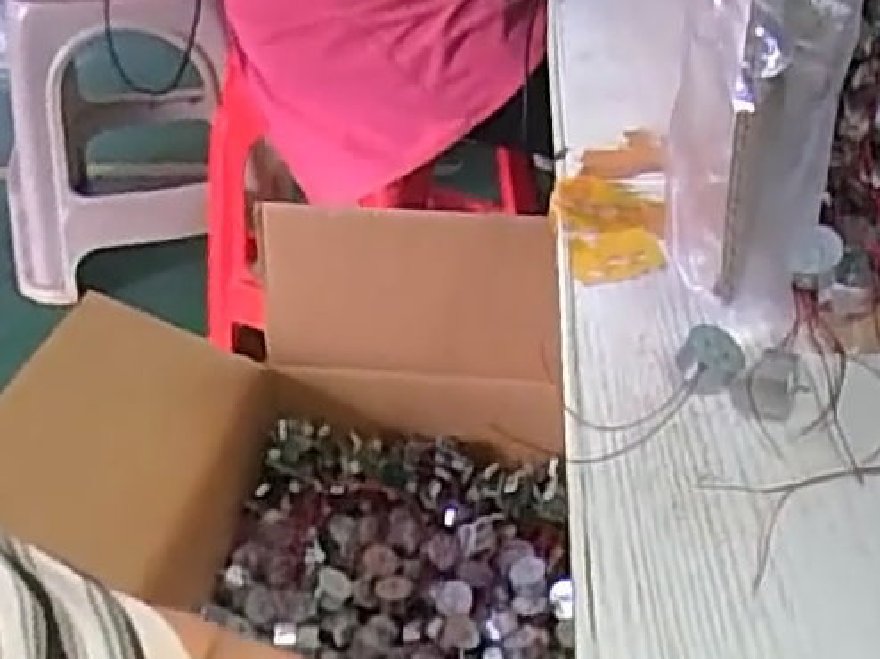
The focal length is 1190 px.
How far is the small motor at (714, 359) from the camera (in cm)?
45.4
